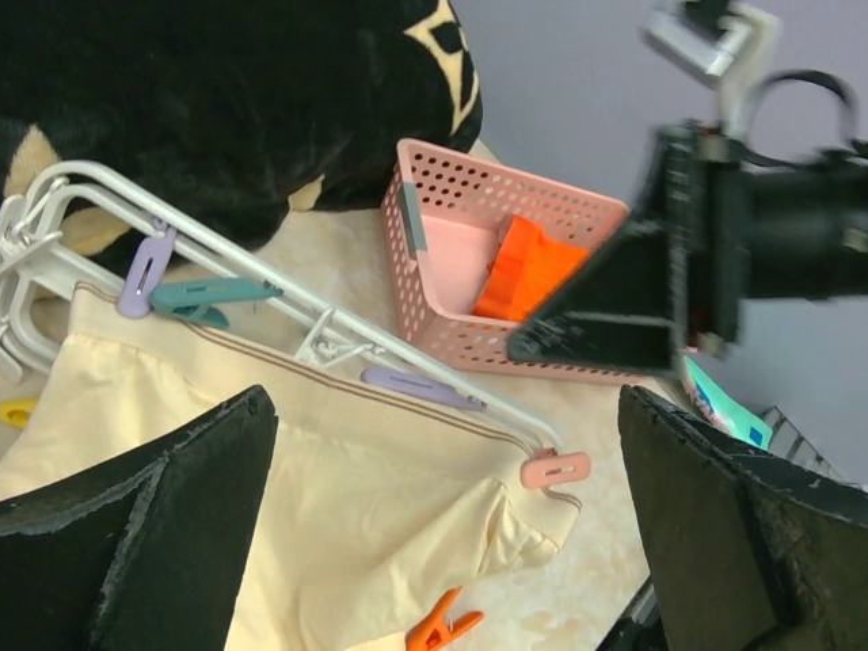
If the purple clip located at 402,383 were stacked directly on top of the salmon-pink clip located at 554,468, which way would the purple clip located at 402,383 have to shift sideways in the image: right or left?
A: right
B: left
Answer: A
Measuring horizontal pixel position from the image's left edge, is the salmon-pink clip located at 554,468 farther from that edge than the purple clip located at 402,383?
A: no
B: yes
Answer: B
